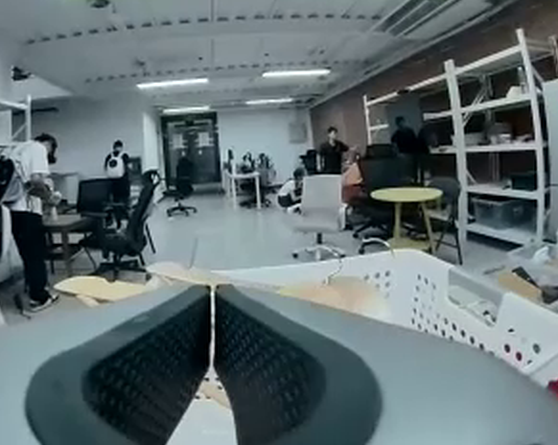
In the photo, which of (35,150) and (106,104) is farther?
(106,104)

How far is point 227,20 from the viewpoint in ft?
9.99

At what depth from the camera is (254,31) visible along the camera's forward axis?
3.20m

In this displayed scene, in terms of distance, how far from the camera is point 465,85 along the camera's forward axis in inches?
128.36

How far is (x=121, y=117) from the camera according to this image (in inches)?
173.45

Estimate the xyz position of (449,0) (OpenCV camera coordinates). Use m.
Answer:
(2.025, -2.237, 2.455)

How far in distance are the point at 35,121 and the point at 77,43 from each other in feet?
7.76

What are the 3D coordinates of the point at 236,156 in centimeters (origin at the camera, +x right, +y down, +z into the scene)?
(-76.7, -121.1, 524.8)

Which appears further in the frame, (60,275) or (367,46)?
(367,46)

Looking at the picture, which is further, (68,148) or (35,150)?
(68,148)

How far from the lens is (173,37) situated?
3.02 metres

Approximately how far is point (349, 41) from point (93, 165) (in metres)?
5.02

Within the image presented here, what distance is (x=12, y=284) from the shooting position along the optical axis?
2.16m

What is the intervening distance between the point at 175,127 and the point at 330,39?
3.17m

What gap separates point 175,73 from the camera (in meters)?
4.32

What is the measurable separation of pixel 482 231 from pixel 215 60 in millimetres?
4566

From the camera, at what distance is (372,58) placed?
4.62m

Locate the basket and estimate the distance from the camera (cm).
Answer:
(449, 302), 33.3 cm
